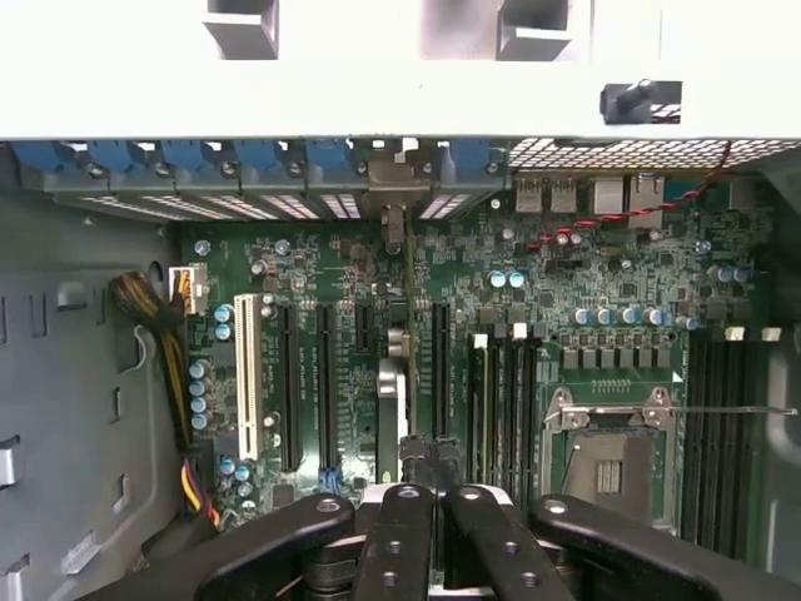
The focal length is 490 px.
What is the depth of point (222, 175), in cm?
15.1
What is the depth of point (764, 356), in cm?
27.4
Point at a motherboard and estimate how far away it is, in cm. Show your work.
Pixel: (484, 347)
Opposite edges: (189, 366), (687, 357)
Apparent size = √((687 − 189)² + (366 − 357)²) = 498 px
Actual size ≈ 27.2 cm
Distance from the camera = focal length × actual size ÷ apparent size = 490 × 27.2 ÷ 498 = 26.8 cm
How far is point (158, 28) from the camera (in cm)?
26.5
